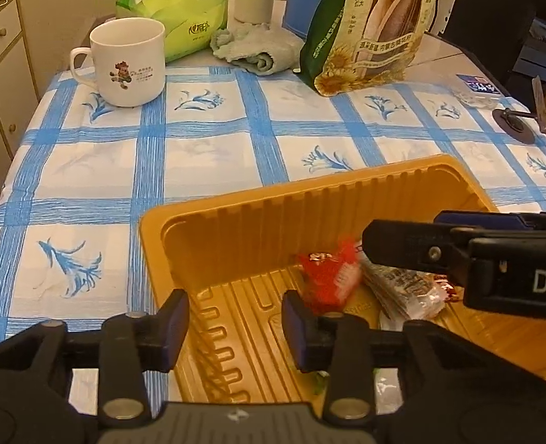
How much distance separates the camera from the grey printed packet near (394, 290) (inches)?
Approximately 10.6 in.
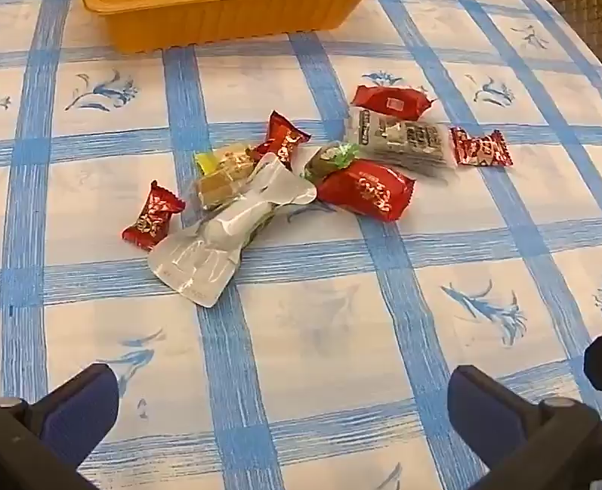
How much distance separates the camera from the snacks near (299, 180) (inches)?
Approximately 14.5 in.
